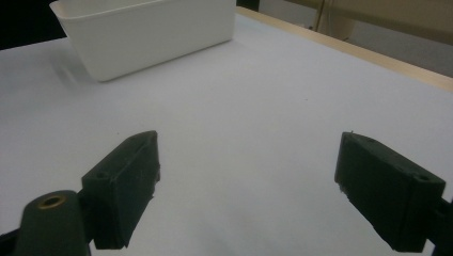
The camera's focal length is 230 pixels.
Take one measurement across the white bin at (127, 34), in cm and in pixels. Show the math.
True size: about 23.9 cm
Opposite edges: (71, 40), (224, 40)
Apparent size = 224 - 71 = 153 px
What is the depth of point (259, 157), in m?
0.241
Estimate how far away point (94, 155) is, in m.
0.244
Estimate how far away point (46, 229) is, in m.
0.050
